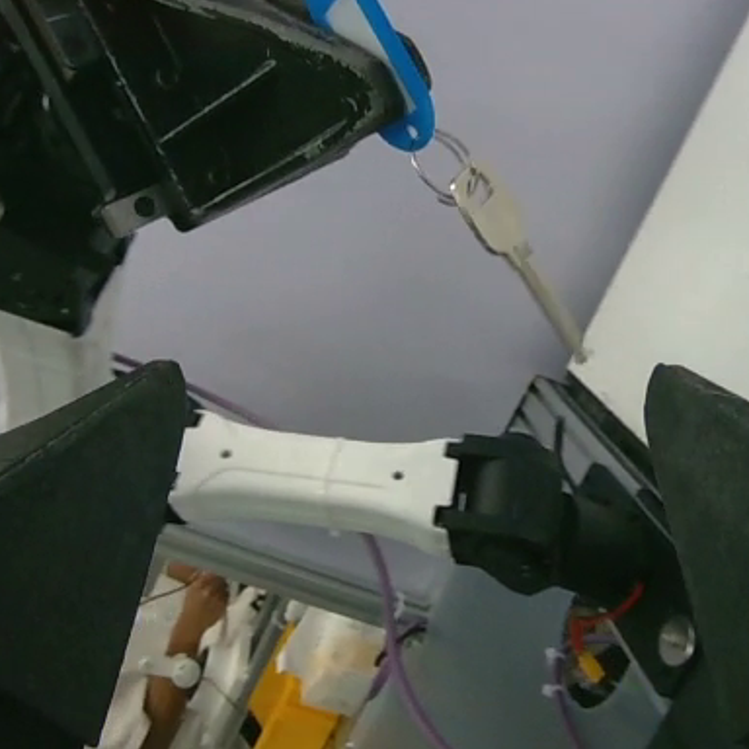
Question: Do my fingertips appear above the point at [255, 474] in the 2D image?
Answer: Yes.

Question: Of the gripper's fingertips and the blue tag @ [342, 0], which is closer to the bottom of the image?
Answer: The gripper's fingertips.

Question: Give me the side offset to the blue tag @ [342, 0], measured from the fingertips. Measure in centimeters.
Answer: Left 1.6cm.

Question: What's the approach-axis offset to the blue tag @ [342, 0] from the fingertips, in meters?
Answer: 0.070m.

